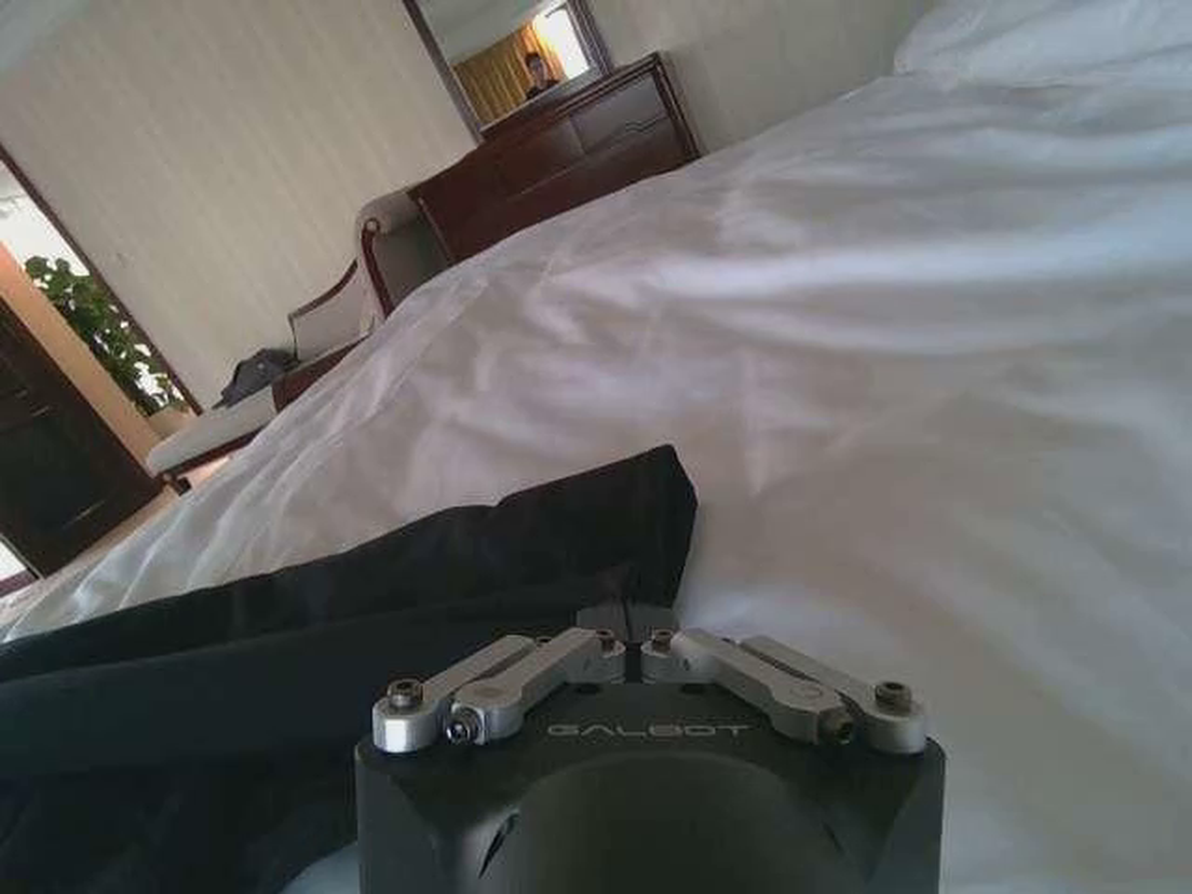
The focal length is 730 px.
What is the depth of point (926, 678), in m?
0.19
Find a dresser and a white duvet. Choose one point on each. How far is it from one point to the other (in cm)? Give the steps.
Dresser: pixel (615, 135), depth ~ 283.1 cm
White duvet: pixel (900, 317), depth ~ 39.2 cm
Offset in the image plane ~ 117.1 cm
Depth offset = 283.1 - 39.2 = 243.9 cm
Total distance = sqrt(offset in the image plane**2 + depth offset**2) = sqrt(117.1**2 + 243.9**2) = 270.6 cm
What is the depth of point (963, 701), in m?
0.18
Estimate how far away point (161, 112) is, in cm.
356.2
